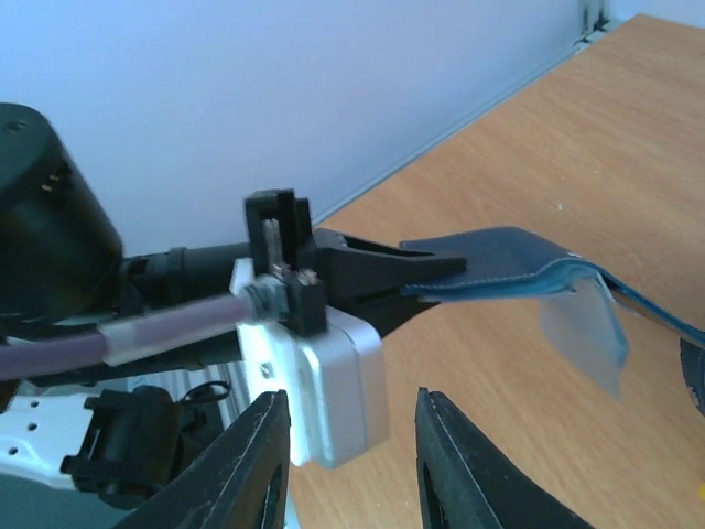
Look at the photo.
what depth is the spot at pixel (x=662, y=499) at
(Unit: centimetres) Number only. 29.7
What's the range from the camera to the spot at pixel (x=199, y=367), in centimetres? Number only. 20.0
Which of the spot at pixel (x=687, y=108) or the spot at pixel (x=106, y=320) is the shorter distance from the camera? spot at pixel (x=106, y=320)
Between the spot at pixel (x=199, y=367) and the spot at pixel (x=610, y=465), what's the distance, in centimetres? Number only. 30.7
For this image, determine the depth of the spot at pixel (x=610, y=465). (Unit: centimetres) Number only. 31.9
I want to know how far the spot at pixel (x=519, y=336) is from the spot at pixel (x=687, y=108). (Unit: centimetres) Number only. 33.1
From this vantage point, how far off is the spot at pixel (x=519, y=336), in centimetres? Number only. 40.3
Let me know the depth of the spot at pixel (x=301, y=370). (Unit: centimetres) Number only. 12.3
